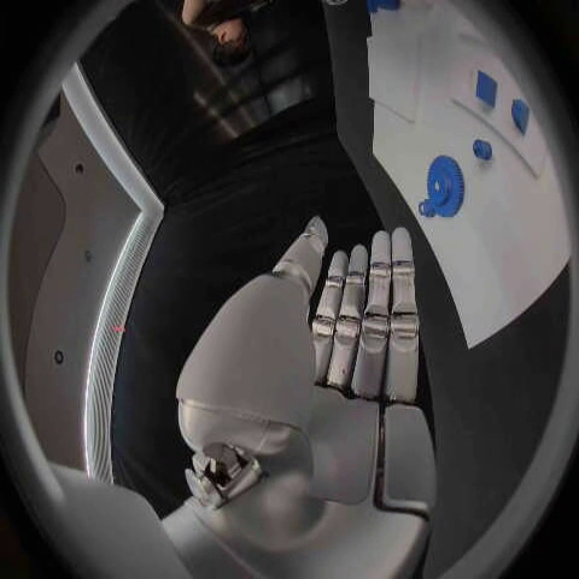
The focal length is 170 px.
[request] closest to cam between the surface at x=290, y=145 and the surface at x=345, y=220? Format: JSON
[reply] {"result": "surface at x=345, y=220"}
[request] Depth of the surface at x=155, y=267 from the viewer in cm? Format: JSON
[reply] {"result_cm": 119.3}
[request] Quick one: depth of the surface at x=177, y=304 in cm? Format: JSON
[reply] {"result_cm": 95.5}
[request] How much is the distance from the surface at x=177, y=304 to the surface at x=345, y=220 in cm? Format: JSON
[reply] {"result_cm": 114.4}
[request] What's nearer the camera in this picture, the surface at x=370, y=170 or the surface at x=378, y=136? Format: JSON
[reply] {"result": "surface at x=378, y=136"}
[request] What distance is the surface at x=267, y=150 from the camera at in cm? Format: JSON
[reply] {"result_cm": 126.4}
